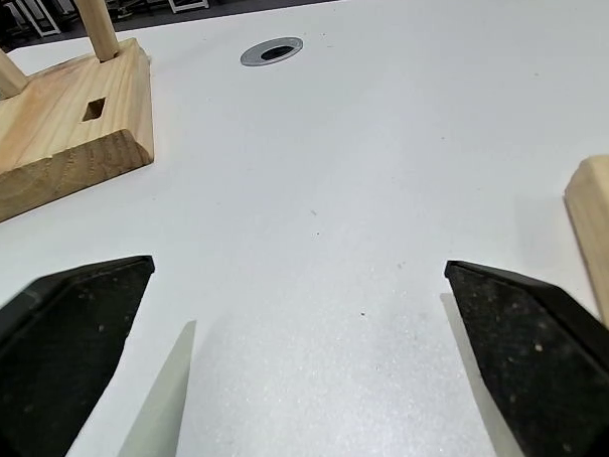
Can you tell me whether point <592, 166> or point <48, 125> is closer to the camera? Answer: Point <592, 166> is nearer.
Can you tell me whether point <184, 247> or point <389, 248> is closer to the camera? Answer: Point <389, 248> is nearer.
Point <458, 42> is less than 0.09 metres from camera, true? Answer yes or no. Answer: No.
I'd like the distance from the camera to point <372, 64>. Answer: Maybe 0.225 metres.
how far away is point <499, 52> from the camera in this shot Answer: Its depth is about 0.200 metres.
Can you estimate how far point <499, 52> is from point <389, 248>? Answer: Around 0.170 metres.
